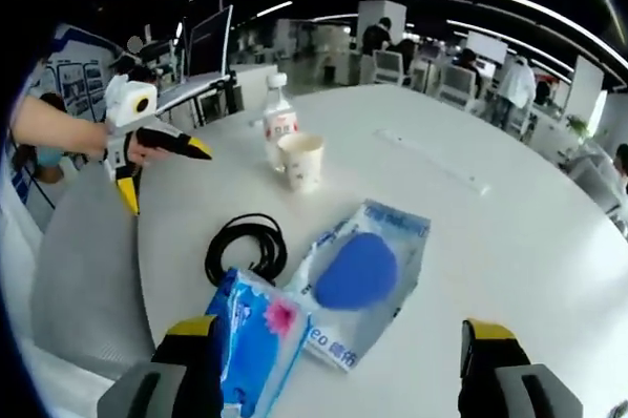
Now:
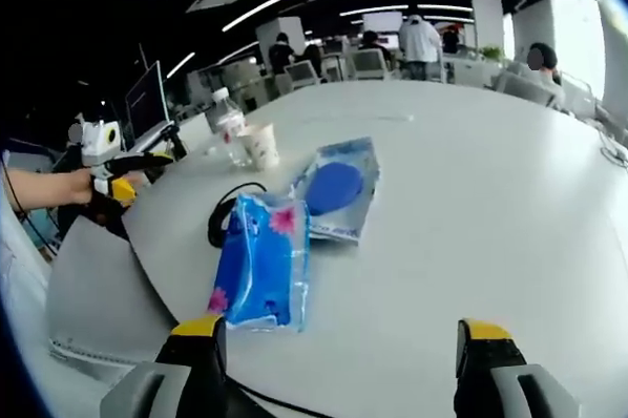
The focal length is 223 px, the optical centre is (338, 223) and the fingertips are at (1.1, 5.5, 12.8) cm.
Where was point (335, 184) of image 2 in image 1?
[363, 271]
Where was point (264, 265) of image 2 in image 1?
[244, 353]
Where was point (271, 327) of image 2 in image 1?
[233, 416]
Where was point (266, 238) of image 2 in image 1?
[255, 327]
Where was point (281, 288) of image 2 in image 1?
[255, 385]
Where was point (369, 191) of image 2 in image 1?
[393, 308]
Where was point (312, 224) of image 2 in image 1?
[312, 327]
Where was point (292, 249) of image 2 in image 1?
[278, 353]
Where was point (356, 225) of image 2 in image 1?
[359, 348]
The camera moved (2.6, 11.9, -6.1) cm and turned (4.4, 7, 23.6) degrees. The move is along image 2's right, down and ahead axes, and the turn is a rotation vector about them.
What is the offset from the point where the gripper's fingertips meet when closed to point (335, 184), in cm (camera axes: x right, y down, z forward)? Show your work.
Match in image 1: (363, 271)
Lens distortion: small
Corrected for the turn = (363, 271) rotated by (-4.4, -7, -23.6) degrees = (357, 279)
Disparity in y = 279 - 184 = 95 px
Pixels from centre = 279 - 223 = 56 px
Depth = (focal length × move down - pixels from centre × move ahead) / disparity = (223 × 11.9 - 56 × (-6.1)) / 95 = (2653.7 - (-341.6)) / 95 = 2995.3 / 95 = 31.5 cm
Right of the camera = (x - centre x) × depth / focal length = (335 - 338) × 31.5 / 223 = -0.4 cm
Down from the camera = (y - centre y) × depth / focal length = (184 - 223) × 31.5 / 223 = -5.5 cm
Offset = (right, down, depth) - fingertips = (-0.4, -5.5, 31.5) - (1.1, 5.5, 12.8) = (-1.5, -11.0, 18.7) cm
Between the fingers? no
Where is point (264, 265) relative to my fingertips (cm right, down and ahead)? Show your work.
Match in image 1: (244, 353)
Lens distortion: too large to triangulate
Depth by eye ≈ 20.7 cm
Right of the camera ≈ -7.2 cm
Down from the camera ≈ 4.1 cm
Offset = (right, down, depth) - fingertips = (-7.2, 4.1, 20.7) - (1.1, 5.5, 12.8) = (-8.3, -1.4, 7.9) cm
Between the fingers? no
